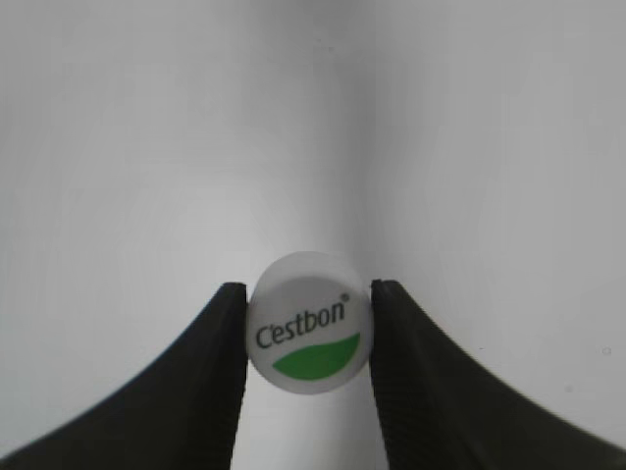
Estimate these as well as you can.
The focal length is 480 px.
What depth does the camera see the white cap @ (309, 335) at in meters? Digits only. 0.104
whether the point at (565, 447) is farther from the viewer than the point at (228, 163) no
Tell me: the point at (532, 386) or the point at (17, 129), which is nearer the camera? point at (17, 129)
What's the z-distance of the point at (419, 86) from the camera in meters? Digits only. 0.273
how far away is the point at (238, 182) from the camera in this shot
Give it in meters. Digits only. 0.280
